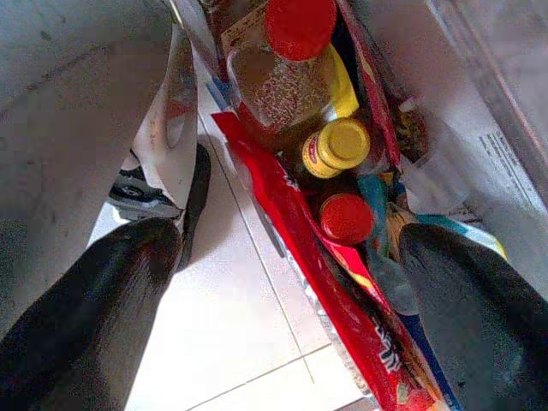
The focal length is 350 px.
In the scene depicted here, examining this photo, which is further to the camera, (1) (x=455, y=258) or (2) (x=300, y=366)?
(2) (x=300, y=366)

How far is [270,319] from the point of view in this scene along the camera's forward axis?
2.079 ft

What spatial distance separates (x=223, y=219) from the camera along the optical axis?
2.023 feet

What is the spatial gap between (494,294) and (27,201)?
0.357ft

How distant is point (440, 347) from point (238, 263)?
0.56 metres

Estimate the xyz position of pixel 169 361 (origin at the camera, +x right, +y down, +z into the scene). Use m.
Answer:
(-0.190, 0.289, 0.629)

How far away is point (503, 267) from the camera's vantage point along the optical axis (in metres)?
0.07

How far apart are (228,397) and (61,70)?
2.185 feet

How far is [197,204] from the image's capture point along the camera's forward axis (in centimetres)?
58.2

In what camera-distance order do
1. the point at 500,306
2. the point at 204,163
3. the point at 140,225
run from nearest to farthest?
the point at 500,306, the point at 140,225, the point at 204,163

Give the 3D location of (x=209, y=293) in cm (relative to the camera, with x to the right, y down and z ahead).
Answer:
(-11.6, 16.3, 62.6)

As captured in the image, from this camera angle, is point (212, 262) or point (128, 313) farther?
point (212, 262)

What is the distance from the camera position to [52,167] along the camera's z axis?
97 mm

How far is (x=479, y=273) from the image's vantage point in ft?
0.23

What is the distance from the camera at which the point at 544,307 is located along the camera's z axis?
2.39 inches

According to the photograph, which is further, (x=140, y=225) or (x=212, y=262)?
(x=212, y=262)

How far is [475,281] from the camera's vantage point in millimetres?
68

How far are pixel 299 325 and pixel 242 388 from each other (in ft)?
0.51

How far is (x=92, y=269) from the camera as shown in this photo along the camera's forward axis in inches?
2.67

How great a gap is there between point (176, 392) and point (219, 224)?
31.9cm

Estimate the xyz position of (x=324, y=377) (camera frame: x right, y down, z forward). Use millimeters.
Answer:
(94, 323, 641)

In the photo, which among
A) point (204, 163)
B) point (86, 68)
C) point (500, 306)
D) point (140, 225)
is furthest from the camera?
point (204, 163)

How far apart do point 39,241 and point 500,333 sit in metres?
0.11
